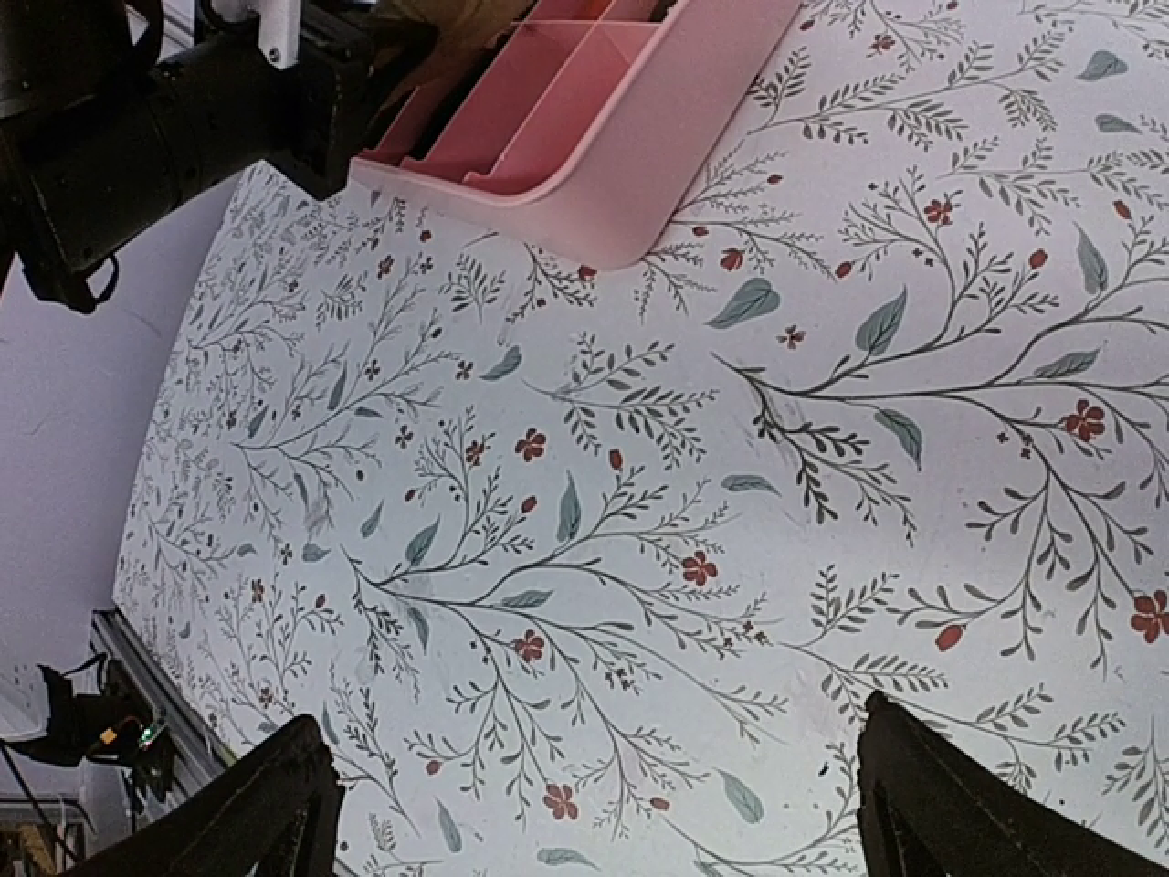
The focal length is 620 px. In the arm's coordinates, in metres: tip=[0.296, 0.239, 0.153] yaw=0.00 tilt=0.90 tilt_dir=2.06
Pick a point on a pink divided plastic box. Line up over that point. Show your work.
Pink divided plastic box: at (594, 68)
Where the gripper would land: (793, 678)
Offset right in the image ≈ -0.043 m
Offset up in the image ≈ 0.282 m
Image right, in the arm's axes = (cos(yaw), sin(yaw)) = (cos(0.00), sin(0.00)) = (1.000, 0.000)
Image up, in the arm's axes = (-sin(yaw), cos(yaw)) = (0.000, 1.000)
Move = offset right × image right + offset up × image up = -0.043 × (1.000, 0.000) + 0.282 × (0.000, 1.000) = (-0.043, 0.282) m
Goal = tip + move = (0.296, 0.239) + (-0.043, 0.282) = (0.253, 0.521) m
Distance to move = √((-0.043)² + 0.282²) = 0.285 m
Lined up before moving (within 0.02 m)? 0.285 ≥ 0.02, so no
